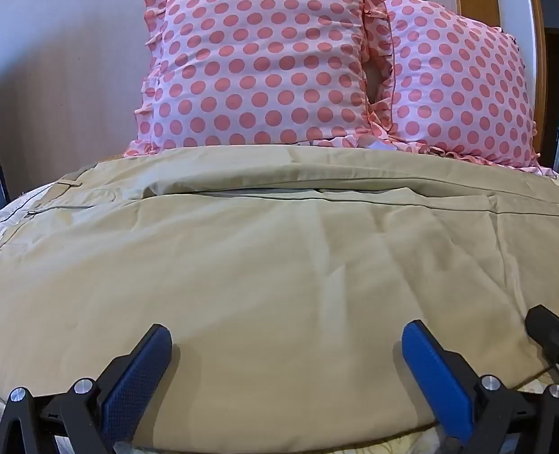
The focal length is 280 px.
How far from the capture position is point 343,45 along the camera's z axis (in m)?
0.435

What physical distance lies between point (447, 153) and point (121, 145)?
728 millimetres

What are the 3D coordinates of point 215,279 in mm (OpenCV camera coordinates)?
(-35, 29, 150)

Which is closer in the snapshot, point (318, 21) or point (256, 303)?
point (256, 303)

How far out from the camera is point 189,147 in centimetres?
43.6

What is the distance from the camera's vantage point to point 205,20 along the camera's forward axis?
1.363ft

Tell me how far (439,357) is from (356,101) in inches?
19.41

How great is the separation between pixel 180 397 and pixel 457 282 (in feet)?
0.512

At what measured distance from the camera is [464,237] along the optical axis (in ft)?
0.603

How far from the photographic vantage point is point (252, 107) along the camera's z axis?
1.476 feet

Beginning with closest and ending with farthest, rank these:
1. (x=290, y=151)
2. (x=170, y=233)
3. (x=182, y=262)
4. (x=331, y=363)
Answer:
(x=331, y=363)
(x=182, y=262)
(x=170, y=233)
(x=290, y=151)

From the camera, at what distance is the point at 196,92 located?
1.448 ft

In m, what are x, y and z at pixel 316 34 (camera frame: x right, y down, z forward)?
(0.067, -0.369, 0.434)

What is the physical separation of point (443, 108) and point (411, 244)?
0.421 meters

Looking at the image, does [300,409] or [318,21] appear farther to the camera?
[318,21]

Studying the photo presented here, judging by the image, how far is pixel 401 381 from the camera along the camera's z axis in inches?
3.51

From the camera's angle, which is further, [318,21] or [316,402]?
[318,21]

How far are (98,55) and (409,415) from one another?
32.22 inches

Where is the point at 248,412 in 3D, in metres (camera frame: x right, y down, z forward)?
(-0.012, 0.065, 0.082)

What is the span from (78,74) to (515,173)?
3.380 ft

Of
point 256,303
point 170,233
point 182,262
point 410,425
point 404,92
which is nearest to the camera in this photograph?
point 410,425

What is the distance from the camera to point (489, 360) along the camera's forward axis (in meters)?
0.087

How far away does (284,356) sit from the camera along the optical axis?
0.105m
